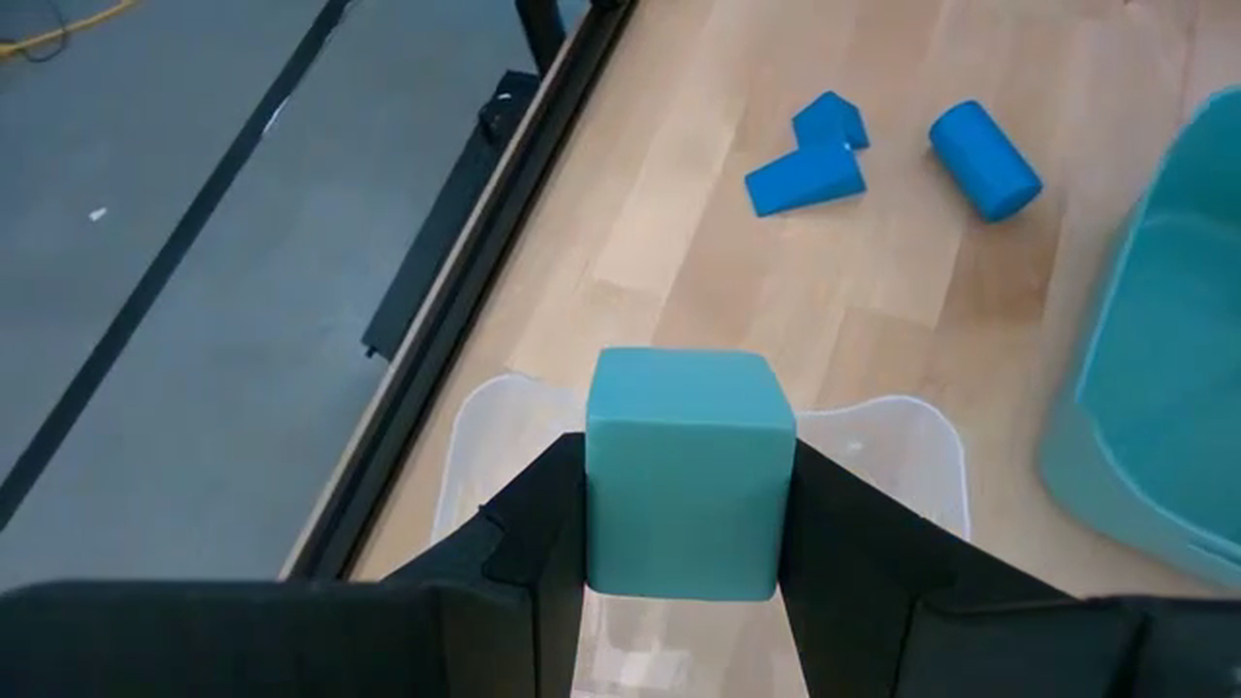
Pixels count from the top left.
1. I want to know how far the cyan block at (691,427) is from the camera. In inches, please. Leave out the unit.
3.3
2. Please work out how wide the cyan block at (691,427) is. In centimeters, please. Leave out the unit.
2.9
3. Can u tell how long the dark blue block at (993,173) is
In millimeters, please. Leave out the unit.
65
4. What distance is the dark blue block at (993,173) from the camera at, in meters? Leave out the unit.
0.321
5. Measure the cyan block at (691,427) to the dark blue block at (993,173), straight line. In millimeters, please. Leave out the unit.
315
